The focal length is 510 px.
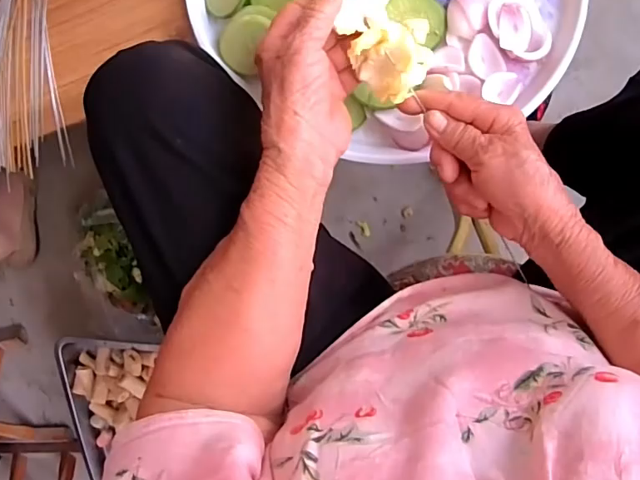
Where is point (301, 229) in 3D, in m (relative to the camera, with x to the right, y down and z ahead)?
(-0.012, -0.006, 0.324)

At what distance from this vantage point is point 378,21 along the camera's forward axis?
13.00 inches

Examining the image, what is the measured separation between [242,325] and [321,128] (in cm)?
13.3

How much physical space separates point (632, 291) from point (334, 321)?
0.708 feet

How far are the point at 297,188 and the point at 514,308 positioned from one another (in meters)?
0.175

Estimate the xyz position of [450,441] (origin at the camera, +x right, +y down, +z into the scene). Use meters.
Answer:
(0.067, 0.105, 0.244)

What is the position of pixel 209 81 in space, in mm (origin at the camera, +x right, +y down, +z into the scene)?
(-77, -110, 339)

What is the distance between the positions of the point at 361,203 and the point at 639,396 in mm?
569

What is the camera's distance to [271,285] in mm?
317

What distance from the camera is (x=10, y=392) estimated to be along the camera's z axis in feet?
3.068

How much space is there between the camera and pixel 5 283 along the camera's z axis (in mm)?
891

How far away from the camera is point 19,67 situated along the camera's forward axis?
0.464 meters

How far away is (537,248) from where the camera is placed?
13.01 inches

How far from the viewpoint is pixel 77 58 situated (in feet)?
1.504

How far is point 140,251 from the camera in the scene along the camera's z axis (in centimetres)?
34.1

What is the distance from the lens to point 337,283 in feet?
1.278

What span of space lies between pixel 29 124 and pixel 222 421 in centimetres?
39.6
